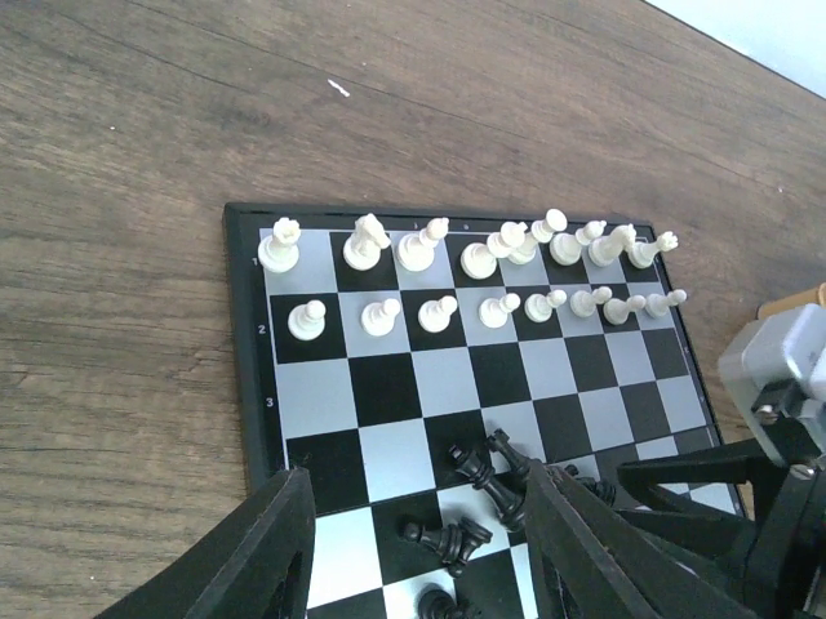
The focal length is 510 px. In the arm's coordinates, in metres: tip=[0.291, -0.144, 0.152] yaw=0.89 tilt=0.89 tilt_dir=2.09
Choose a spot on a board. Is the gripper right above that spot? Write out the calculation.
Board: pixel (253, 387)
Going straight down, the gripper lands at: (287, 507)
Error right in the picture ≈ -0.021 m
Error up in the picture ≈ 0.046 m
Picture right, in the arm's axes = (cos(yaw), sin(yaw)) = (cos(0.89), sin(0.89)) = (0.629, 0.777)
Picture up, in the arm's axes = (-sin(yaw), cos(yaw)) = (-0.777, 0.629)
Move = error right × picture right + error up × picture up = -0.021 × (0.629, 0.777) + 0.046 × (-0.777, 0.629) = (-0.049, 0.013) m
Target = tip + move = (0.291, -0.144) + (-0.049, 0.013) = (0.242, -0.131) m
Length of the move = √((-0.049)² + 0.013²) = 0.051 m
Lined up (within 0.02 m)? 0.051 ≥ 0.02, so no
